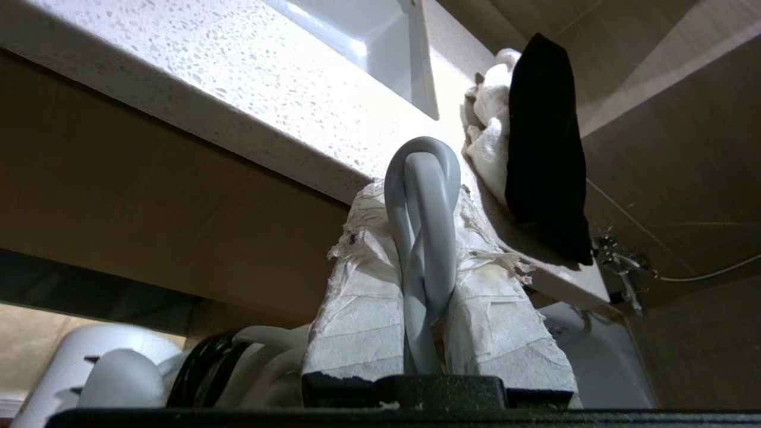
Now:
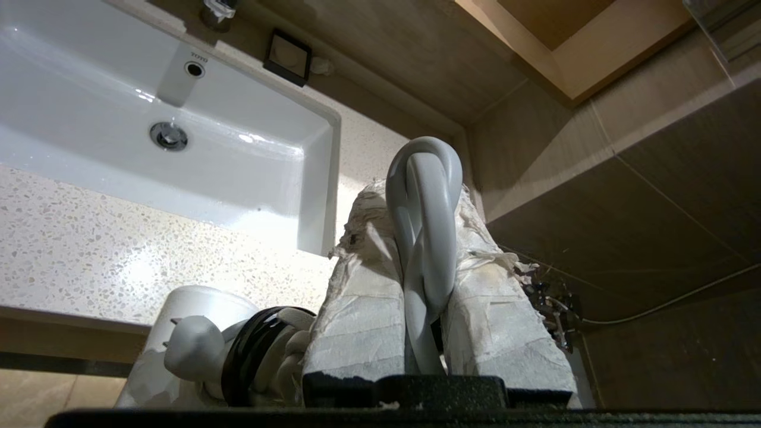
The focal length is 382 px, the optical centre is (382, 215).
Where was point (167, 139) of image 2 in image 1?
out of view
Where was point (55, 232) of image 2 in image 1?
out of view
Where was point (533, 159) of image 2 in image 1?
[641, 59]
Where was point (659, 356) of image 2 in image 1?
[718, 335]
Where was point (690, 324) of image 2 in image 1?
[757, 299]
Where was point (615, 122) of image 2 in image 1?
out of view
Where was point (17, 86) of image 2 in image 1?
out of view
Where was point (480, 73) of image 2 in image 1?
out of view
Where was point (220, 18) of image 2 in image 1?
out of view
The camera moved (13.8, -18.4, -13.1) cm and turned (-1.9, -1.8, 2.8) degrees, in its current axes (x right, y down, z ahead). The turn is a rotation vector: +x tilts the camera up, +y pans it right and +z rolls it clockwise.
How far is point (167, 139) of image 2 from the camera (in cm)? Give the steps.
Same point in image 1: out of view, so can't triangulate
Depth by eye ~ 65.5 cm
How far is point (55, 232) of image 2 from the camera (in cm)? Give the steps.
Same point in image 1: out of view, so can't triangulate
Depth by eye ~ 36.7 cm
